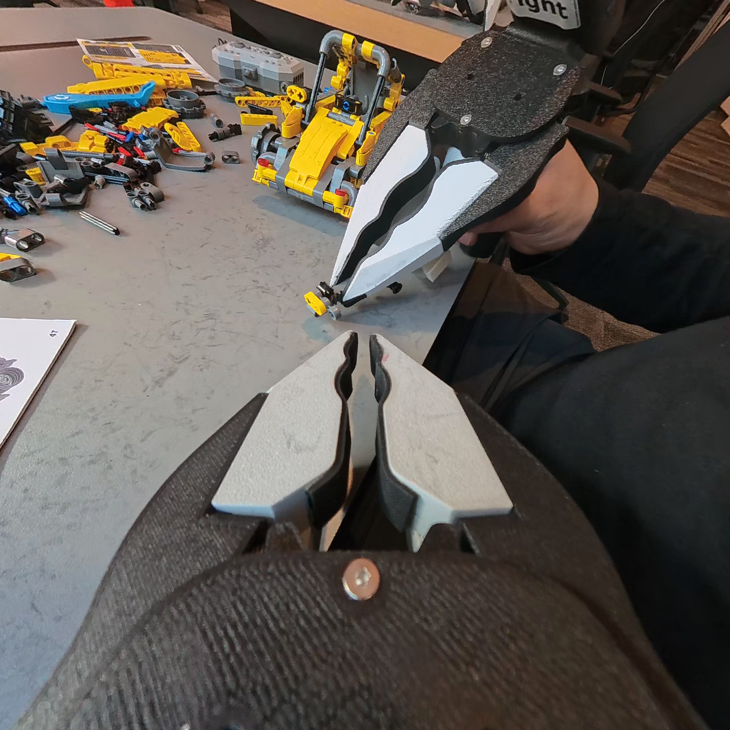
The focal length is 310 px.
- Give me the range from the camera to the black axle seen at (100, 223). Use m.
- Around 0.20 m
- distance camera the spot at (676, 176)
Use m.
- Around 2.59 m
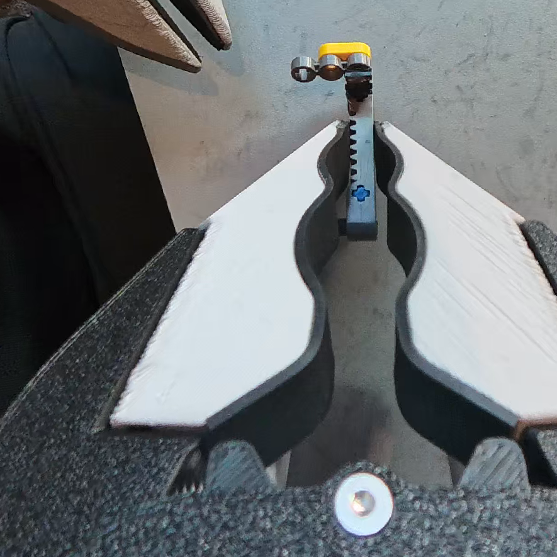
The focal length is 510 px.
- Give me the range from the camera to the black toothed rack bar seen at (362, 184). Use m.
- Around 0.13 m
- distance camera the spot at (277, 308)
Use m.
- Around 0.08 m
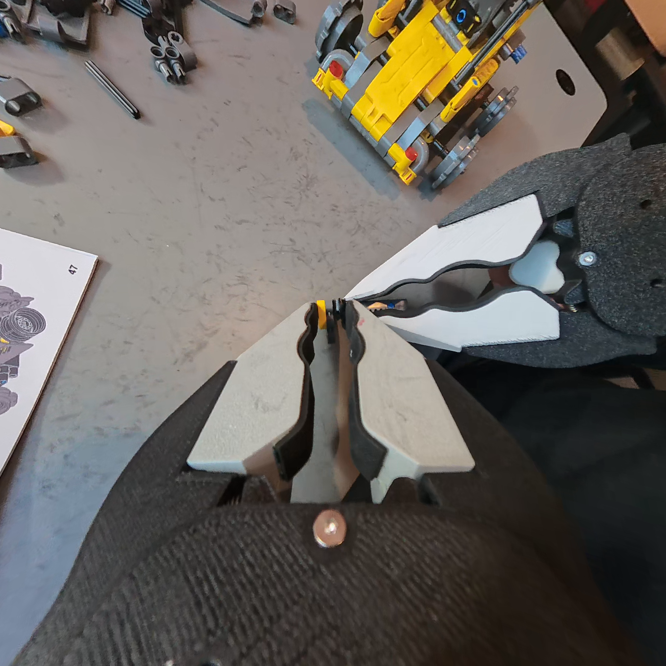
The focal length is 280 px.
- Give me the range from the camera to the grey table seen at (223, 202). Use m.
- Around 0.16 m
- distance camera the black axle seen at (111, 88)
Use m.
- Around 0.14 m
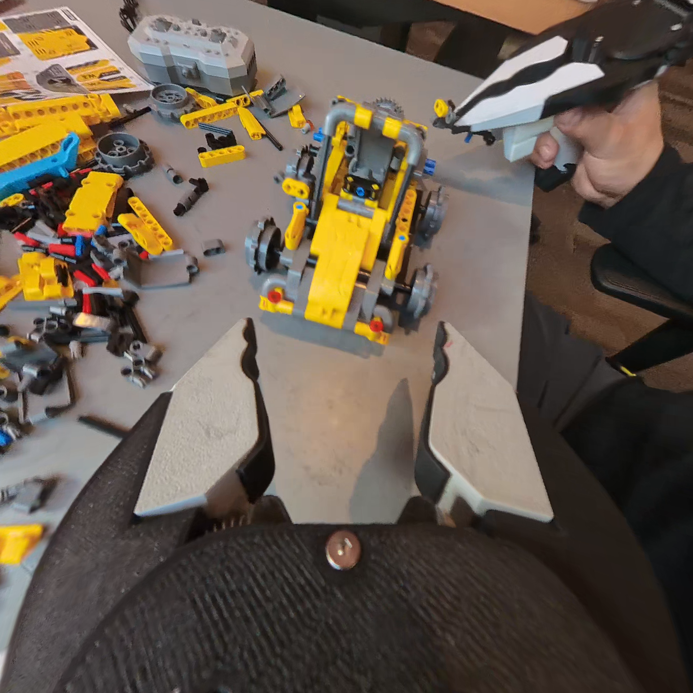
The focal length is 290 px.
- Give me the range from the camera to the spot at (133, 321). Use m.
- Around 0.19 m
- distance camera the grey table seen at (337, 412)
Use m.
- Around 0.18 m
